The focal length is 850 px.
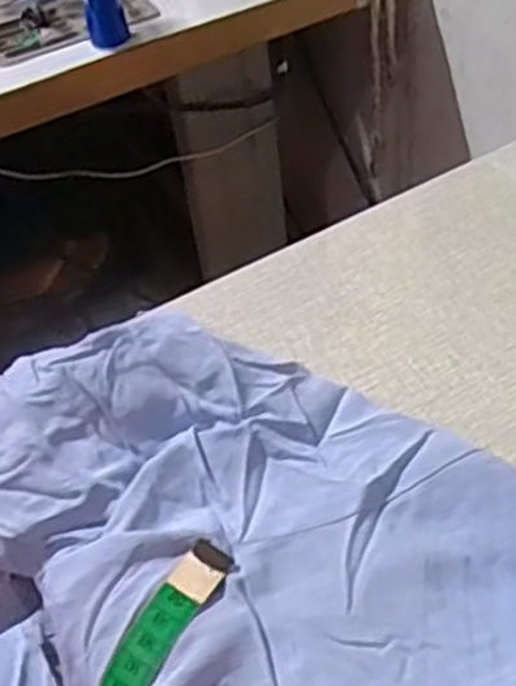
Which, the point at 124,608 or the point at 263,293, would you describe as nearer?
the point at 124,608

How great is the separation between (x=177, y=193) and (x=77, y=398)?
103.3 centimetres

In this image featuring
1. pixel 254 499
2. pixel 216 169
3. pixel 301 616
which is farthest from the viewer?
pixel 216 169

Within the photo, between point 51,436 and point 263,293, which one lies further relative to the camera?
point 263,293

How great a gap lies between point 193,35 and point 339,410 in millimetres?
451

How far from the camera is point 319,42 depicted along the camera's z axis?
38.40 inches

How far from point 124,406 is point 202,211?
0.599 meters

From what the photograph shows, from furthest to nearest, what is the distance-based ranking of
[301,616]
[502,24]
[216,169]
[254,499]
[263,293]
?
[216,169]
[502,24]
[263,293]
[254,499]
[301,616]

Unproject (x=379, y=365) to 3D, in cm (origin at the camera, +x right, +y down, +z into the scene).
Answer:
(6.6, 1.2, 45.5)

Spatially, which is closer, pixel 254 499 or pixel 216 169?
pixel 254 499

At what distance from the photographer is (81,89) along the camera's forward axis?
2.385ft

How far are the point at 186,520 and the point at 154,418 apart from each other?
0.185ft

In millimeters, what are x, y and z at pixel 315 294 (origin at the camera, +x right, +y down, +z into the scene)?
(34, -29, 495)

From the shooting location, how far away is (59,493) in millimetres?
401

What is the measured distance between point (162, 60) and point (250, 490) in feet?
1.557

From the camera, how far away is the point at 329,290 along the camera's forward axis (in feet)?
1.626

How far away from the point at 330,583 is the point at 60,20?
1.995 feet

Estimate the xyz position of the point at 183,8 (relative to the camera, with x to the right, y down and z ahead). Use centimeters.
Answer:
(-7.3, -32.8, 82.4)

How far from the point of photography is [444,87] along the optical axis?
2.886ft

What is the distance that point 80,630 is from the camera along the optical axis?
1.215 ft

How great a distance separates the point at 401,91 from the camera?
0.927 m

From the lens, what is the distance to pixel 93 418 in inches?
16.62

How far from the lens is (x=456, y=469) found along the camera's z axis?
0.383 metres
